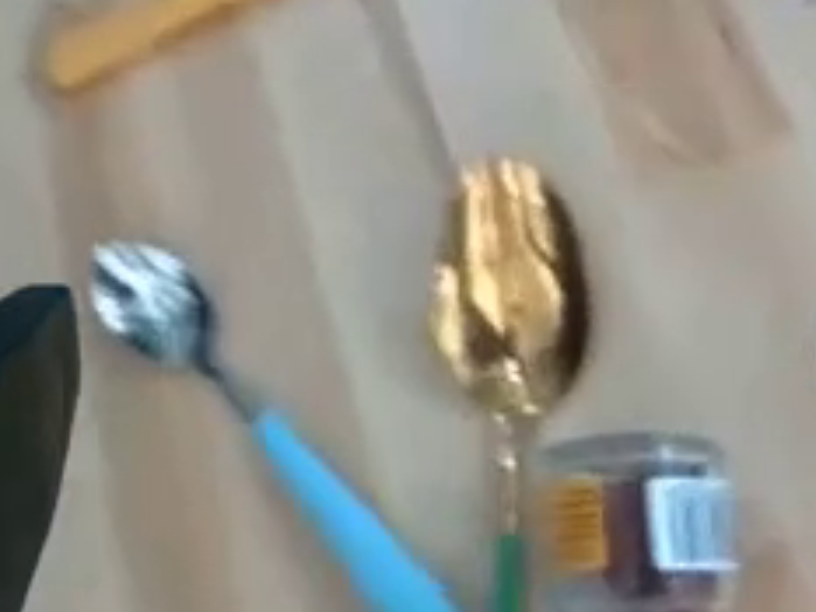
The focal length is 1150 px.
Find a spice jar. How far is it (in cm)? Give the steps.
Pixel: (639, 494)
Opposite edges: (544, 578), (733, 578)
Size in the image = 733 - 544 = 189 px
Physical size ≈ 3.9 cm
Distance = focal length × physical size / size in the image = 1150 × 3.9 / 189 = 23.7 cm
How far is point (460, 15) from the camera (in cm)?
34.0
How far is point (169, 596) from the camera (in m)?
0.304
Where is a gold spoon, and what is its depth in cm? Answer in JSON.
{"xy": [506, 274], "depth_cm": 27.9}
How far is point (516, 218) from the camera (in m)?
0.277
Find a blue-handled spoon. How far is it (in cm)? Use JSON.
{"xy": [155, 312], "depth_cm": 32.2}
